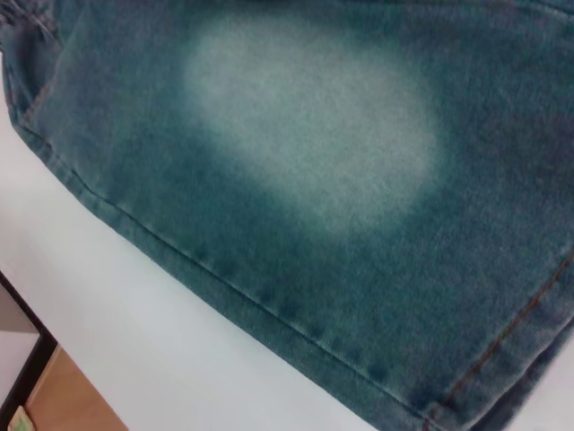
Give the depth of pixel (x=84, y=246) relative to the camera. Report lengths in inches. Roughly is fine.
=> 14 inches
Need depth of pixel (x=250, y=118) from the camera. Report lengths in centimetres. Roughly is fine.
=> 30 centimetres
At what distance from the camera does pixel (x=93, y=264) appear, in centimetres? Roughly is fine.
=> 34 centimetres
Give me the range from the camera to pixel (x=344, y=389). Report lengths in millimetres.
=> 235 millimetres
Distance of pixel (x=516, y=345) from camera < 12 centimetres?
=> no
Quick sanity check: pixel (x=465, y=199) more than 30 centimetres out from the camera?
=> no
